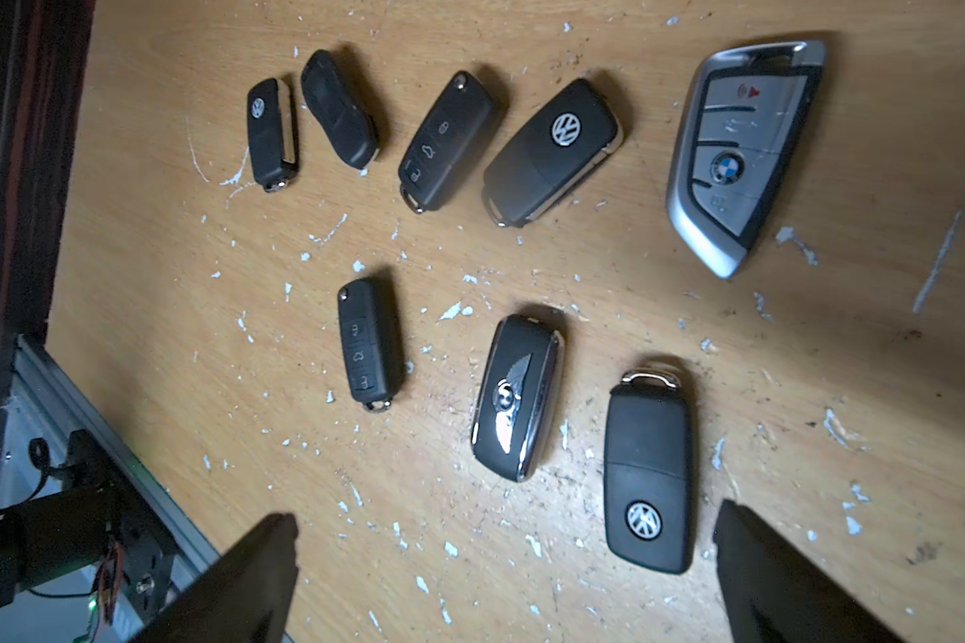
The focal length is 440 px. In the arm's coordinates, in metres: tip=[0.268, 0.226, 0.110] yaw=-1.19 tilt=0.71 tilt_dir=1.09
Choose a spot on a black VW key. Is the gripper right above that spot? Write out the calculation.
Black VW key: at (652, 478)
Spot straight below the gripper: (610, 434)
Error right in the image ≈ 0.016 m
Error up in the image ≈ -0.012 m
Image right, in the arm's axes = (cos(yaw), sin(yaw)) = (cos(-1.19), sin(-1.19)) = (0.372, -0.928)
Image up, in the arm's axes = (-sin(yaw), cos(yaw)) = (0.928, 0.372)
Move = error right × image right + error up × image up = 0.016 × (0.372, -0.928) + (-0.012) × (0.928, 0.372) = (-0.005, -0.019) m
New position = tip + move = (0.268, 0.226) + (-0.005, -0.019) = (0.263, 0.207) m
Length of the move = √((-0.005)² + (-0.019)²) = 0.01965 m
Lined up (within 0.02 m)? 0.01965 < 0.02, so yes
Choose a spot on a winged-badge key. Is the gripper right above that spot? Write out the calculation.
Winged-badge key: at (511, 395)
Spot straight below the gripper: (610, 434)
Error right in the image ≈ -0.042 m
Error up in the image ≈ 0.010 m
Image right, in the arm's axes = (cos(yaw), sin(yaw)) = (cos(-1.19), sin(-1.19)) = (0.372, -0.928)
Image up, in the arm's axes = (-sin(yaw), cos(yaw)) = (0.928, 0.372)
Move = error right × image right + error up × image up = -0.042 × (0.372, -0.928) + 0.010 × (0.928, 0.372) = (-0.006, 0.043) m
New position = tip + move = (0.268, 0.226) + (-0.006, 0.043) = (0.262, 0.269) m
Length of the move = √((-0.006)² + 0.043²) = 0.043 m
Lined up (within 0.02 m)? 0.043 ≥ 0.02, so no
